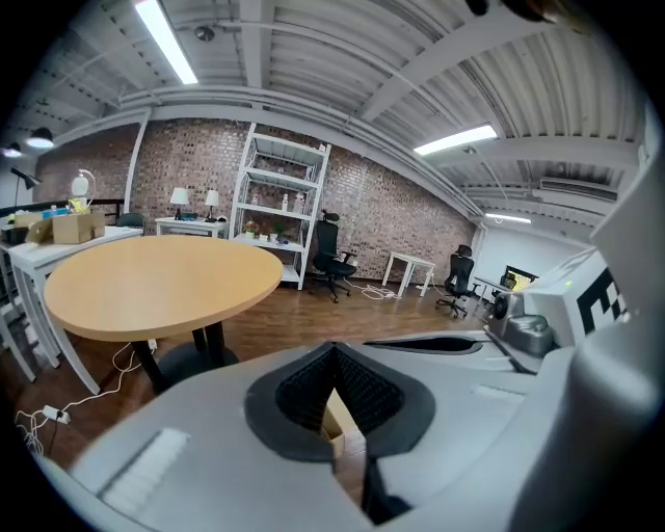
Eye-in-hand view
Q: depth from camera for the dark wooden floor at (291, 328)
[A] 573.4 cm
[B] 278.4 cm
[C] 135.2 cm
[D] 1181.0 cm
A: [C] 135.2 cm
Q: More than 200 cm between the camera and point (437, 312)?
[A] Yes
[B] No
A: [A] Yes
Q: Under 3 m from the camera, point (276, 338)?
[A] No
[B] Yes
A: [B] Yes
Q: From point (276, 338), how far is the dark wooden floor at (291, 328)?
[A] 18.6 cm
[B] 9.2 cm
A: [A] 18.6 cm
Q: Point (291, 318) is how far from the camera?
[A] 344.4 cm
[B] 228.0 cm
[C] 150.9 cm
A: [C] 150.9 cm
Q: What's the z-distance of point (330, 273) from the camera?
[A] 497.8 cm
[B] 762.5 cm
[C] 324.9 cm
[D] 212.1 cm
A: [D] 212.1 cm
